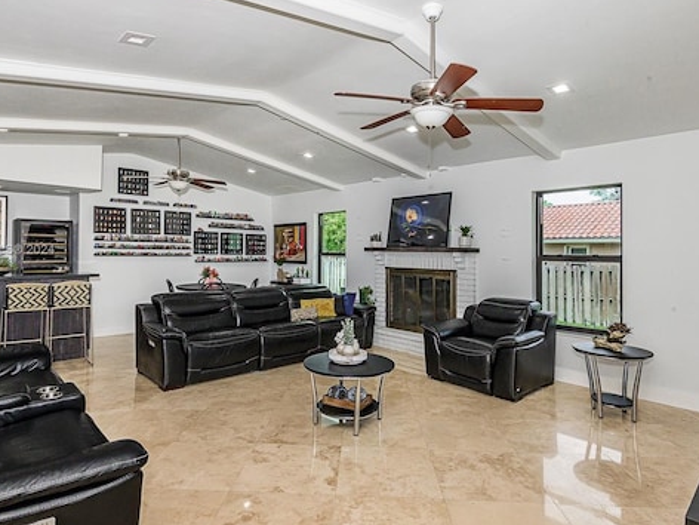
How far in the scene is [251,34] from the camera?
11.3 ft

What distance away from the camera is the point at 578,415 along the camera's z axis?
4.28 metres

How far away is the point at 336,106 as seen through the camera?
4.99 meters

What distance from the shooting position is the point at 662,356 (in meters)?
4.69

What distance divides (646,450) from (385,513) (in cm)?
226

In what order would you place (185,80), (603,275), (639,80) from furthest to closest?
(603,275)
(185,80)
(639,80)

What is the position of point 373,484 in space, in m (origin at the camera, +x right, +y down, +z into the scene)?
(0.15, 1.42, 2.98)

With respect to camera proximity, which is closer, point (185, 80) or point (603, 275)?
point (185, 80)

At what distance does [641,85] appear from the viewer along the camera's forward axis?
3710 millimetres

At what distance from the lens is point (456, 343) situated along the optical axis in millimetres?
5098

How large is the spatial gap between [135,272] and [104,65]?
5.04 m

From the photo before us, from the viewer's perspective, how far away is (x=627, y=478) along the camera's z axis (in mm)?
3140

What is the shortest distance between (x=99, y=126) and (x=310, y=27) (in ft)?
12.0

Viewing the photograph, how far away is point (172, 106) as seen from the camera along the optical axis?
17.2 feet

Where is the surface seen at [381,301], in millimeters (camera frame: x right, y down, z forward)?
(505, 627, 7400)

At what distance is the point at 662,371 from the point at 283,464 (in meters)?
3.91

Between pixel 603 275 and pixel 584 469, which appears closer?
pixel 584 469

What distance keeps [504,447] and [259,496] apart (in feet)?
6.20

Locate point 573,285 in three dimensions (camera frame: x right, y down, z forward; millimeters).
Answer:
(2630, 265, 5448)

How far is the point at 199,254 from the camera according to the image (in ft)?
29.5

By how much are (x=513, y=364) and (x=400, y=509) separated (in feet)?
7.61

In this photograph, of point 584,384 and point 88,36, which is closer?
point 88,36

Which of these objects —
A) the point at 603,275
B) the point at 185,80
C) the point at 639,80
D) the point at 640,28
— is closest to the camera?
the point at 640,28
